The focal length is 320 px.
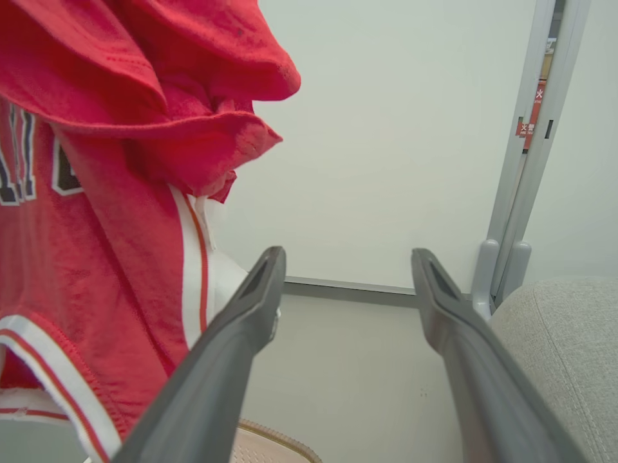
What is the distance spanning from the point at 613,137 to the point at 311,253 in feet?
2.198

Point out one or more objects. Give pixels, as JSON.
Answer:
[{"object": "hanging jersey", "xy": [86, 212]}]

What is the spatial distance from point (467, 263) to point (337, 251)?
312 mm

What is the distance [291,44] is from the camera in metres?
0.614

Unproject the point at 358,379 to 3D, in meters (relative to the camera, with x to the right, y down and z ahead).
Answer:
(0.105, 0.310, 0.654)

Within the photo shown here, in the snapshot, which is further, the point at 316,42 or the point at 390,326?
the point at 390,326

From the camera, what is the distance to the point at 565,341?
30.0 cm

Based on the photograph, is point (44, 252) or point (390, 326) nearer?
point (44, 252)

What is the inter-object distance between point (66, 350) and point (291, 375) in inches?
22.96

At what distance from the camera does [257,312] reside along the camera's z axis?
86mm

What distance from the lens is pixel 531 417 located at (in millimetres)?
52

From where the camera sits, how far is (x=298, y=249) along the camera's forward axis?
82.1cm

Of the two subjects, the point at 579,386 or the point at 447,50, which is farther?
the point at 447,50

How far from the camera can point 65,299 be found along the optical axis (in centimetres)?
15.8

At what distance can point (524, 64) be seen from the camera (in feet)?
1.714

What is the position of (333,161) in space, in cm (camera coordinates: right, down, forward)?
(5.4, -15.4, 69.6)

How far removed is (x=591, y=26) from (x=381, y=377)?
74.9 centimetres

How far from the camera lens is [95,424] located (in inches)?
6.03
